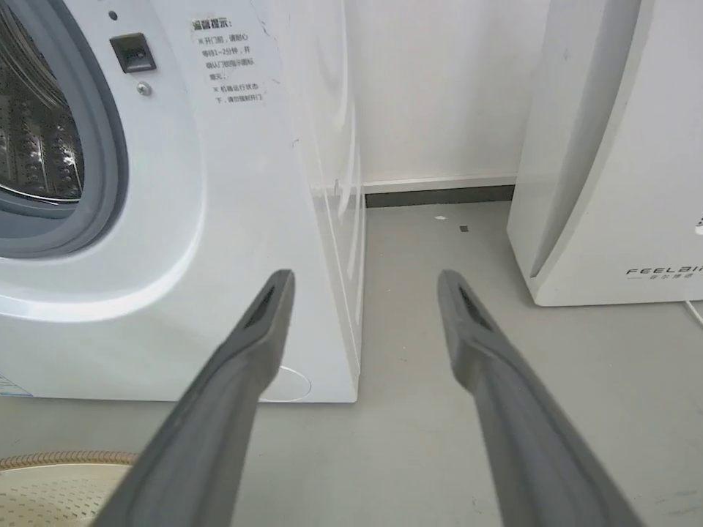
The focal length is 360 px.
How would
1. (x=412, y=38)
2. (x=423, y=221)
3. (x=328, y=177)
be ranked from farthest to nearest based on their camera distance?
(x=423, y=221)
(x=412, y=38)
(x=328, y=177)

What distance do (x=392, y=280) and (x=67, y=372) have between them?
0.536m

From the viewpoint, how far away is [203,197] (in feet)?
0.912

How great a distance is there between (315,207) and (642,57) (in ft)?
1.102

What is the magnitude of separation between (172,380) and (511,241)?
0.626 m

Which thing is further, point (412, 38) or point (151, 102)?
point (412, 38)

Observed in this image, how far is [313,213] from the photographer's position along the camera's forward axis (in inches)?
11.15

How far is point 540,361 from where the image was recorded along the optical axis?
552 mm

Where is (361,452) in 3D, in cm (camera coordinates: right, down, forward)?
(1.3, 25.7, 48.9)

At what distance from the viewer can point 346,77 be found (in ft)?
1.857

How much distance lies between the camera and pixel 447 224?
32.36 inches

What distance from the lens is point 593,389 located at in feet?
1.676

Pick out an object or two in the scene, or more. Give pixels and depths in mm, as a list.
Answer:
- white FEELBIRD appliance (661, 146): 375 mm

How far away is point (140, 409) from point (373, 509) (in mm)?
389

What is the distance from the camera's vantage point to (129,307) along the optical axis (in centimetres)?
38.5

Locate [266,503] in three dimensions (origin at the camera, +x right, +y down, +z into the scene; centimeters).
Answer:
(-10.9, 30.6, 45.7)

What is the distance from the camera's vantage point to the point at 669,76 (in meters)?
0.326

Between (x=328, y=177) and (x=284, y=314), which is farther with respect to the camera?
(x=328, y=177)
